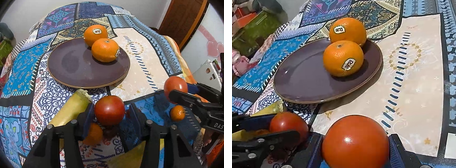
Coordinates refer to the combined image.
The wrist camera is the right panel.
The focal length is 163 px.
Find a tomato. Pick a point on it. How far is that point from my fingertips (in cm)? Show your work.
Where the fingertips would meet: at (355, 143), depth ≈ 12.9 cm
Tomato: at (355, 147), depth ≈ 9.7 cm
Forward = object depth - fingertip depth = 9.7 - 12.9 = -3.2 cm
Right of the fingertips ≈ 0.0 cm
Down from the fingertips ≈ -0.7 cm
Straight-line distance = √(forward² + right² + down²) = √((-3.2)² + 0.0² + (-0.7)²) = 3.3 cm
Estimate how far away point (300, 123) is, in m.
0.188
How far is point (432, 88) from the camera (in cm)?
17.8
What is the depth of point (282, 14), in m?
1.460
